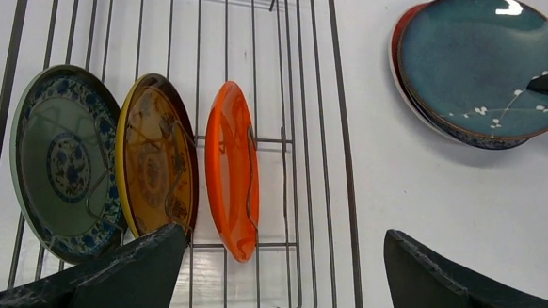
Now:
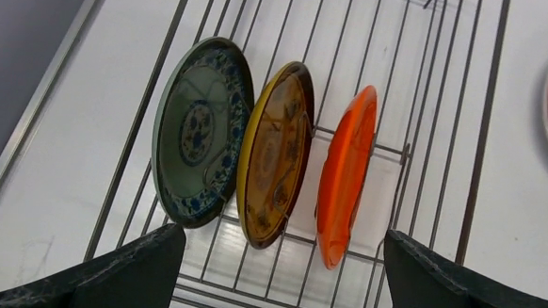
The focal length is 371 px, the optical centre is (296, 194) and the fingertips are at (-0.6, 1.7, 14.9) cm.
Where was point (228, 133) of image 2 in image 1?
[105, 162]
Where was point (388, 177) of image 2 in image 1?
[278, 167]
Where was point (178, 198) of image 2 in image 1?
[65, 237]
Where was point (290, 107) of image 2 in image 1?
[163, 123]
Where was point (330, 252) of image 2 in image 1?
[242, 250]
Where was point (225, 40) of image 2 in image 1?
[70, 67]
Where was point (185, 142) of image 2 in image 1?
[58, 178]
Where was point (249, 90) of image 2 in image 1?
[117, 115]
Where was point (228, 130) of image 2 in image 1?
[104, 159]
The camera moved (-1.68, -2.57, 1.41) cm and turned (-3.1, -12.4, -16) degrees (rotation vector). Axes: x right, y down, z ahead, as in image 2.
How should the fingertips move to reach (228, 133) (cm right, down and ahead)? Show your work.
In image 1: (105, 162)
Lens distortion: small
Without the rotation = (105, 162) rotated by (3.1, 12.4, 16) degrees = (213, 108)
Shift in y = 108 − 133 = -25 px
Pixels from centre = 108 − 194 = -86 px
Depth = (focal length × move down − pixels from centre × move ahead) / shift = (371 × (-2.57) − (-86) × 1.41) / (-25) = (-953.47 − (-121.26)) / (-25) = -832.21 / (-25) = 33.3 cm
Right of the camera = (x − centre x) × depth / focal length = (228 − 296) × 33.3 / 371 = -6.1 cm
Down from the camera = (y − centre y) × depth / focal length = (133 − 194) × 33.3 / 371 = -5.5 cm
Offset = (right, down, depth) − fingertips = (-6.1, -5.5, 33.3) − (-0.6, 1.7, 14.9) = (-5.5, -7.2, 18.4) cm
Would closing now pinch that exact spot? no
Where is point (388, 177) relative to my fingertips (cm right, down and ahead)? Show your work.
In image 1: (278, 167)
Lens distortion: small
Without the rotation = (278, 167) rotated by (3.1, 12.4, 16) degrees = (369, 154)
Shift in y = 154 − 177 = -23 px
Pixels from centre = 154 − 194 = -40 px
Depth = (focal length × move down − pixels from centre × move ahead) / shift = (371 × (-2.57) − (-40) × 1.41) / (-23) = (-953.47 − (-56.4)) / (-23) = -897.07 / (-23) = 39.0 cm
Right of the camera = (x − centre x) × depth / focal length = (388 − 296) × 39.0 / 371 = 9.7 cm
Down from the camera = (y − centre y) × depth / focal length = (177 − 194) × 39.0 / 371 = -1.8 cm
Offset = (right, down, depth) − fingertips = (9.7, -1.8, 39.0) − (-0.6, 1.7, 14.9) = (10.3, -3.5, 24.1) cm
Would closing now pinch that exact spot? no
